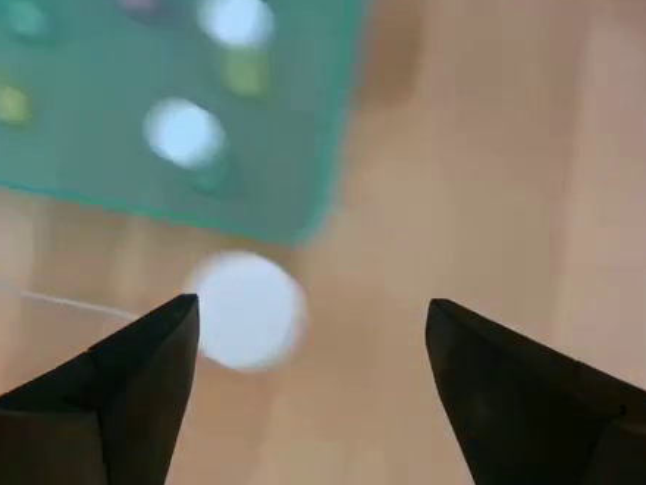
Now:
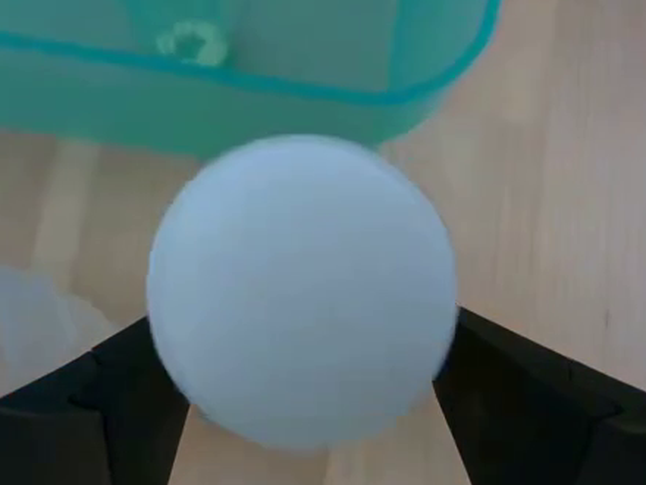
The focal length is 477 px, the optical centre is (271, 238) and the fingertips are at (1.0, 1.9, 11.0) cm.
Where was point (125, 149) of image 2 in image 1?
[171, 224]
